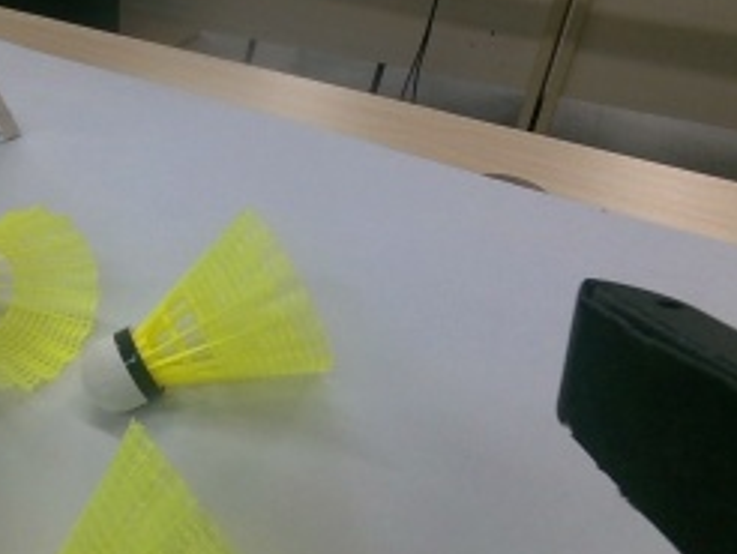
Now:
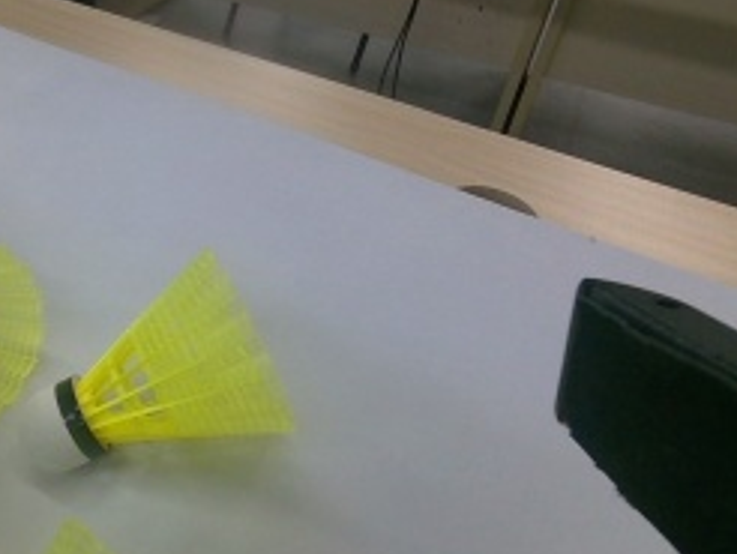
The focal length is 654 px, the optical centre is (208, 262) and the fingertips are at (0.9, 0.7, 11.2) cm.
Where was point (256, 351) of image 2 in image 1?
[293, 286]
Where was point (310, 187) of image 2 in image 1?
[338, 175]
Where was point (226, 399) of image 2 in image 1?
[268, 335]
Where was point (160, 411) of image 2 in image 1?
[209, 349]
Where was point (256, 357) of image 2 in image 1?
[293, 292]
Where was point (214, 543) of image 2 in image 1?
[261, 470]
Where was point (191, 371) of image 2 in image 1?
[235, 309]
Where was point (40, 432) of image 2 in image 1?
[103, 372]
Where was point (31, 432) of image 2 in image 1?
[95, 373]
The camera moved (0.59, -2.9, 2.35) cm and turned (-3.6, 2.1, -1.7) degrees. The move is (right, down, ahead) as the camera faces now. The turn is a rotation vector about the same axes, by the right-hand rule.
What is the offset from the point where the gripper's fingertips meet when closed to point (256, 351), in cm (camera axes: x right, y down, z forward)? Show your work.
Match in image 1: (293, 286)
Lens distortion: small
Corrected for the turn = (293, 286) rotated by (3.6, -2.1, 1.7) degrees = (269, 247)
Shift in y = 247 − 351 = -104 px
Pixels from centre = 247 − 262 = -15 px
Depth = (focal length × move down − pixels from centre × move ahead) / shift = (654 × (-2.9) − (-15) × 2.35) / (-104) = (-1896.6 − (-35.25)) / (-104) = -1861.35 / (-104) = 17.9 cm
Right of the camera = (x − centre x) × depth / focal length = (256 − 208) × 17.9 / 654 = 1.3 cm
Down from the camera = (y − centre y) × depth / focal length = (351 − 262) × 17.9 / 654 = 2.4 cm
From the fingertips = (right, down, depth) − fingertips = (1.3, 2.4, 17.9) − (0.9, 0.7, 11.2) = (0.4, 1.7, 6.7) cm
If I closed now, would that point be between the fingertips? no
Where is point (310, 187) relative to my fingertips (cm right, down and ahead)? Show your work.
Match in image 1: (338, 175)
Lens distortion: small
Corrected for the turn = (338, 175) rotated by (3.6, -2.1, 1.7) degrees = (318, 137)
Shift in y = 137 − 187 = -50 px
Pixels from centre = 137 − 262 = -125 px
Depth = (focal length × move down − pixels from centre × move ahead) / shift = (654 × (-2.9) − (-125) × 2.35) / (-50) = (-1896.6 − (-293.75)) / (-50) = -1602.85 / (-50) = 32.1 cm
Right of the camera = (x − centre x) × depth / focal length = (310 − 208) × 32.1 / 654 = 5.0 cm
Down from the camera = (y − centre y) × depth / focal length = (187 − 262) × 32.1 / 654 = -3.7 cm
From the fingertips = (right, down, depth) − fingertips = (5.0, -3.7, 32.1) − (0.9, 0.7, 11.2) = (4.1, -4.4, 20.9) cm
If I closed now, would that point be between the fingertips? no
